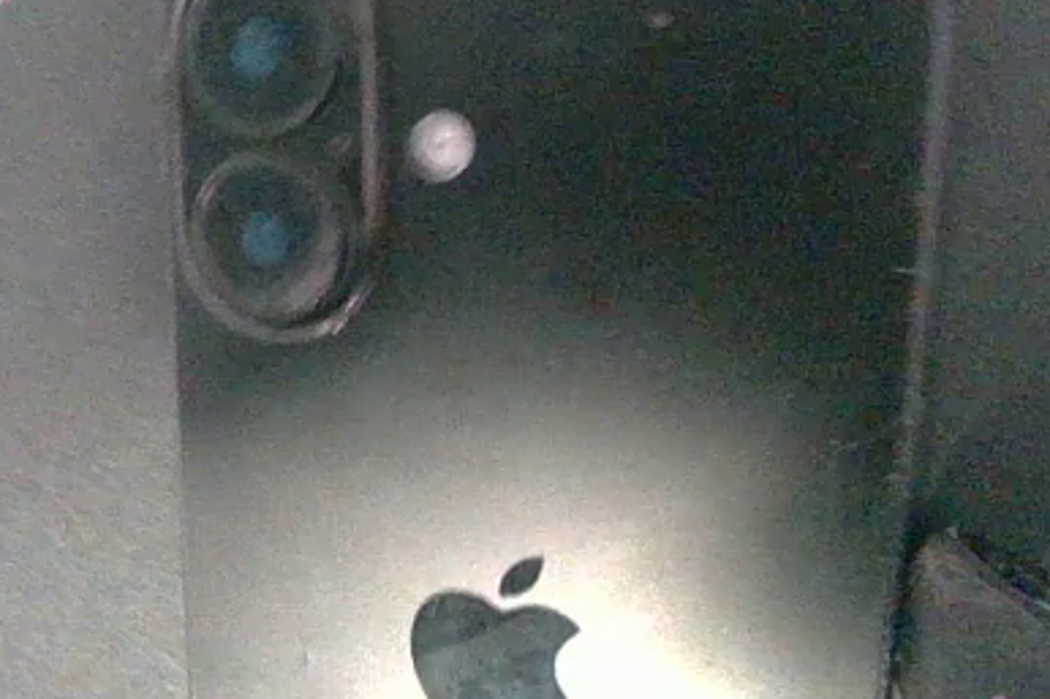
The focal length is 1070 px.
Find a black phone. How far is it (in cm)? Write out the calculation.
Position in the image: (556, 180)
Endpoints: (180, 382), (915, 382)
Size in pixels = 915 - 180 = 735 px
True size ≈ 7.3 cm
Distance = focal length × true size / size in pixels = 1070 × 7.3 / 735 = 10.6 cm
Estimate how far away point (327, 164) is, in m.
0.10
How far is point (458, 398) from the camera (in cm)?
10.6
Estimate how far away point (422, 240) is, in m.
0.10
